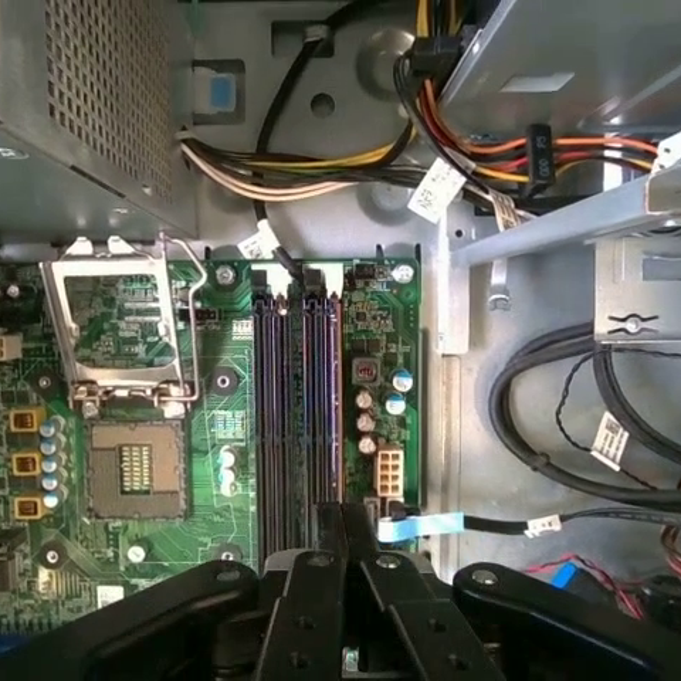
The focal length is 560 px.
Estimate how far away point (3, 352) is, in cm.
22.3
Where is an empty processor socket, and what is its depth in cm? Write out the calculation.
Pixel: (136, 468)
Edges: (136, 423), (136, 517)
Size in the image = 517 − 423 = 94 px
True size ≈ 4.0 cm
Depth = focal length × true size ÷ size in the image = 560 × 4.0 ÷ 94 = 23.8 cm
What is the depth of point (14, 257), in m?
0.238
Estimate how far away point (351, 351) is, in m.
0.227
